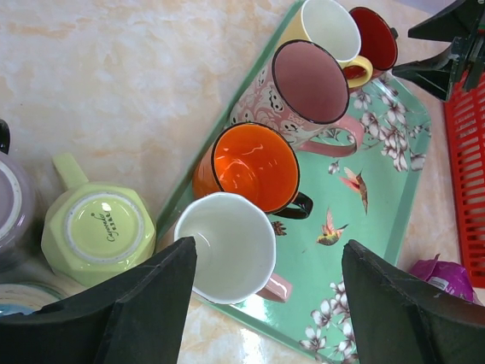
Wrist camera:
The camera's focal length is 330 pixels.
Which vertical direction in the frame gets the pink ghost-print mug seen at column 297, row 96 over to the black handle seen at column 303, row 201?

down

Which is closer to the tips of the gripper's fingers, the green mug seen at column 100, row 231 or the purple packet seen at column 449, row 277?

green mug

On the screen, which way vertically is the tray seen at column 312, row 324 from the black handle seen at column 303, row 201? Up or down?

down

If the robot picked up the tray seen at column 312, row 324 and carried it to the green mug seen at column 100, row 231, would that object end up farther from the camera or closer to it than where it started?

closer

